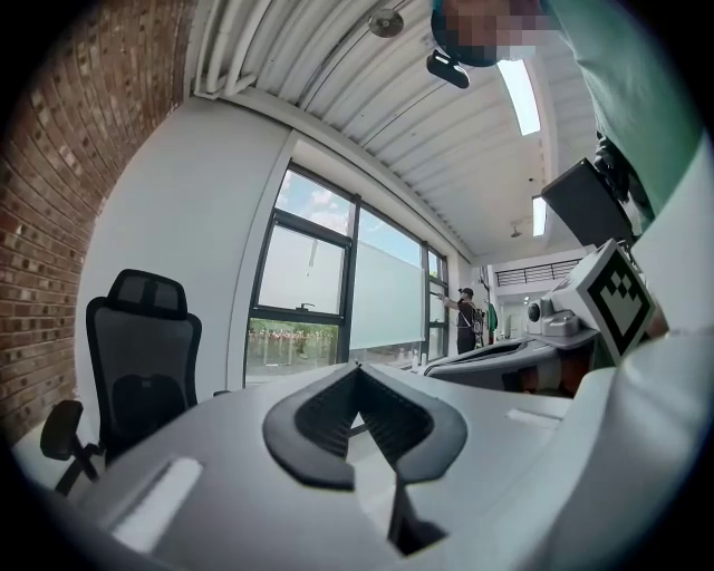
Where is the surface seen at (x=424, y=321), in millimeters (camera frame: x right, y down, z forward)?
(1146, 651, 2645)

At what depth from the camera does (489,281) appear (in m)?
6.41

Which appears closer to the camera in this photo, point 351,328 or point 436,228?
point 351,328

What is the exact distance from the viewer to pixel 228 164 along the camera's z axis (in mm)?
852

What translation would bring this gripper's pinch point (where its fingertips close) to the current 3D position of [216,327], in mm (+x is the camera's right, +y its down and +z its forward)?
(-779, 196, 655)

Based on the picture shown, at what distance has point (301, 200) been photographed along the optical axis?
1.54 metres

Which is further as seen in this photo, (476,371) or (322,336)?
(322,336)

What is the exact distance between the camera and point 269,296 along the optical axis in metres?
1.26

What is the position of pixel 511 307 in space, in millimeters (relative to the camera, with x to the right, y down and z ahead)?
(6667, 1052, 5642)

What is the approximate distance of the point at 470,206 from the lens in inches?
88.62

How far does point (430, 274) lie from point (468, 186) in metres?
1.59

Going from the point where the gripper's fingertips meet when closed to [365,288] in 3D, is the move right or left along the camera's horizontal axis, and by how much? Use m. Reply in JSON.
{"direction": "right", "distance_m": 0.104}

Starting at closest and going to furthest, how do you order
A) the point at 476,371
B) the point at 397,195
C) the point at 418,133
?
the point at 476,371 < the point at 418,133 < the point at 397,195

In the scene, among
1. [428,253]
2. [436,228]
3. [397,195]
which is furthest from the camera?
[428,253]

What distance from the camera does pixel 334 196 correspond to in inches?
71.21

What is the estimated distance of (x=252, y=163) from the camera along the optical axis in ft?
3.17

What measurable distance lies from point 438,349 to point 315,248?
9.649ft

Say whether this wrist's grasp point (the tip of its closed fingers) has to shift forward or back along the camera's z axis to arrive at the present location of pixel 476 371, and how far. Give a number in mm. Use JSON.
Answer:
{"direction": "back", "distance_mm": 18}

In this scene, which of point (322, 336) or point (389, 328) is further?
point (389, 328)

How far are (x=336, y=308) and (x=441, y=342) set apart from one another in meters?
2.53

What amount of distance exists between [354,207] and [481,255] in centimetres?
384.3

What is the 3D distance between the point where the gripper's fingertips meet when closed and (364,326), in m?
1.78

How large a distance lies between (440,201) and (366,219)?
123.8 cm

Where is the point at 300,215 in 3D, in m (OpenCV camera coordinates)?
(-0.526, -0.644, 1.510)

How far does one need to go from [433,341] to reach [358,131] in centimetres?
332.5

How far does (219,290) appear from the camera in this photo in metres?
0.80

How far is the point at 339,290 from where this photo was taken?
169.2cm
